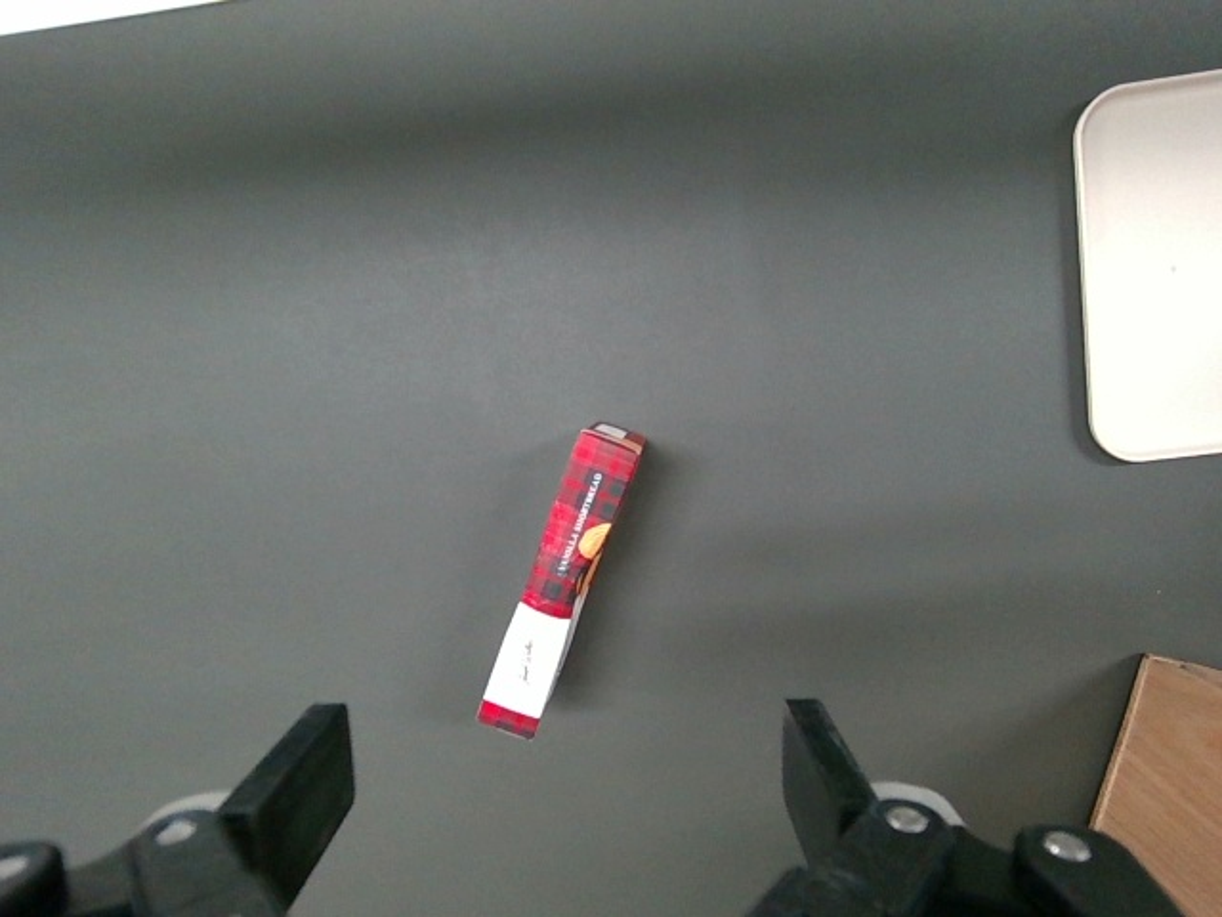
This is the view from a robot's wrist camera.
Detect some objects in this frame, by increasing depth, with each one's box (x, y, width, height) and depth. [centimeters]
1. red and white box: [477, 422, 168, 317]; 48.1 cm
2. brown wooden box: [1092, 655, 130, 262]; 51.8 cm
3. white plastic tray: [1075, 71, 147, 389]; 51.8 cm

